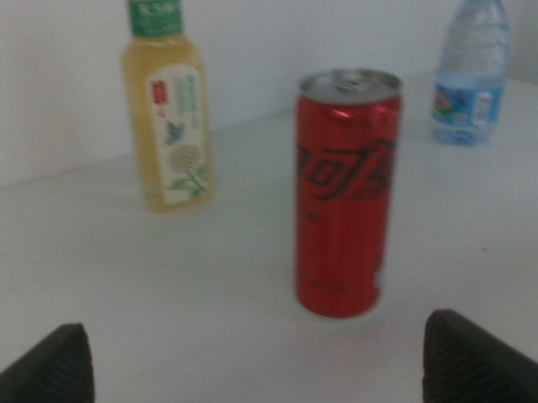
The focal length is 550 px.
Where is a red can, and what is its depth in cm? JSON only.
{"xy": [349, 103], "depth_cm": 27.1}
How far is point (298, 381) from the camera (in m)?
0.314
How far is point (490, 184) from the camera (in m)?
0.501
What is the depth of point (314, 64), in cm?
68.9
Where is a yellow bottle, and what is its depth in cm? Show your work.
Pixel: (164, 77)
Endpoints: (129, 108), (205, 97)
Size in pixels = sqrt((205 - 129)**2 + (108 - 97)**2) = 77 px
True size ~ 6.3 cm
Depth = focal length * true size / size in pixels = 550 * 6.3 / 77 = 45.0 cm
